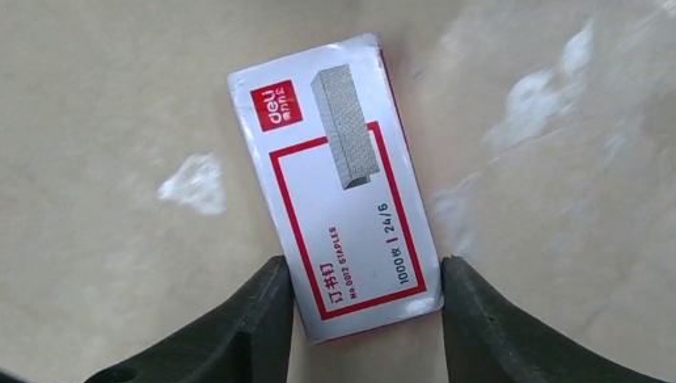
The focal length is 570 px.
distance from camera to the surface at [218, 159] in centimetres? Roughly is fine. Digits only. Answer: 15
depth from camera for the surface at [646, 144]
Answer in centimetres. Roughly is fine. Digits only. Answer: 15
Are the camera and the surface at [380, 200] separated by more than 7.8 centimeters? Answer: Yes
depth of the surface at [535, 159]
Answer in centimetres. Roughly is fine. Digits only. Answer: 15
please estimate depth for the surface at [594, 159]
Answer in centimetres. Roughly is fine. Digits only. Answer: 15
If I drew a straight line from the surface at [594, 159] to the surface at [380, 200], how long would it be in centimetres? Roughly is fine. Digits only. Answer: 6
